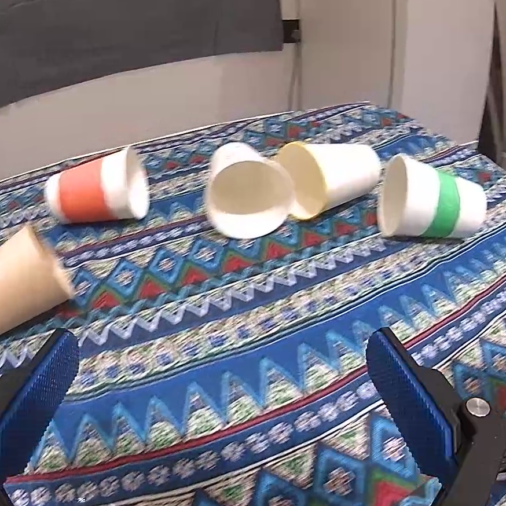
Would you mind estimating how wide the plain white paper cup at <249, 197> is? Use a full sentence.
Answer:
The span of the plain white paper cup at <249, 197> from edge to edge is 7.5 centimetres.
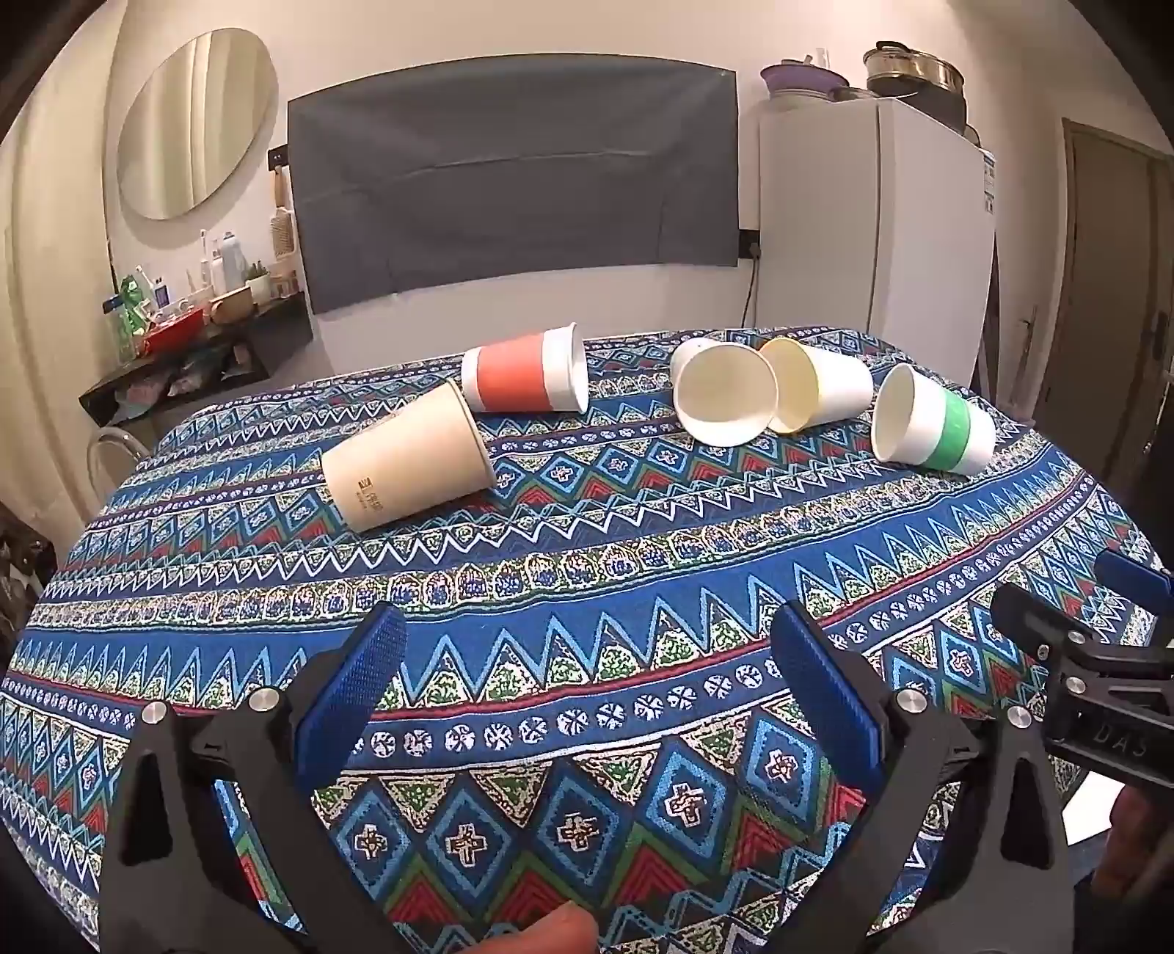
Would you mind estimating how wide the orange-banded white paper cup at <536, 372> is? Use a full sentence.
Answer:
The span of the orange-banded white paper cup at <536, 372> from edge to edge is 5.7 centimetres.
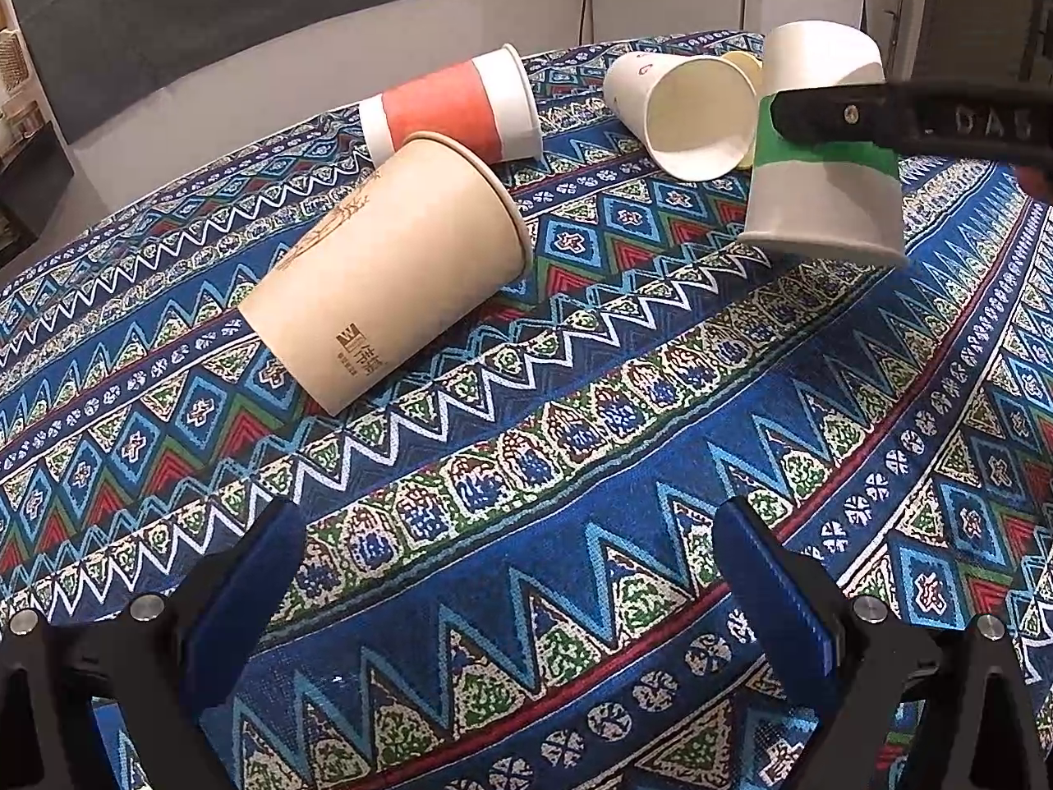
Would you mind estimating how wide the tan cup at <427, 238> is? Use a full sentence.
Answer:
The span of the tan cup at <427, 238> from edge to edge is 5.4 centimetres.
